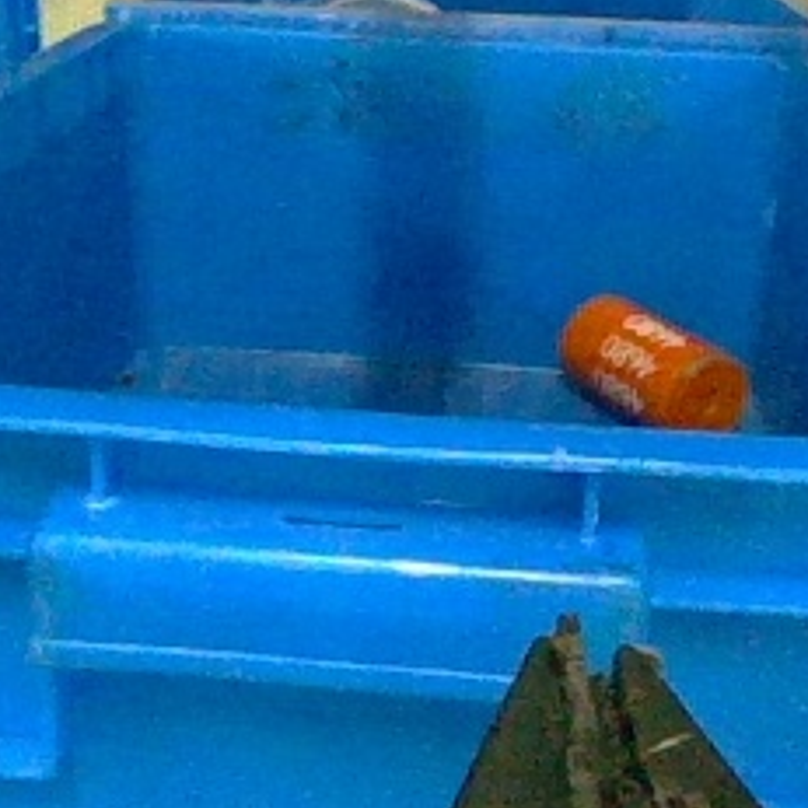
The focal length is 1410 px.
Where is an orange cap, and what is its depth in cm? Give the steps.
Location: (631, 355)
Edges: (569, 330), (744, 417)
Apparent size = sqrt((744 - 569)^2 + (417 - 330)^2) = 195 px
Physical size ≈ 8.5 cm
Depth = focal length * physical size / apparent size = 1410 * 8.5 / 195 = 61.5 cm
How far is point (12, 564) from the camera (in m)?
0.25
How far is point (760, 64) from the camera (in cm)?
61.1
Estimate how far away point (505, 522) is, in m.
0.24
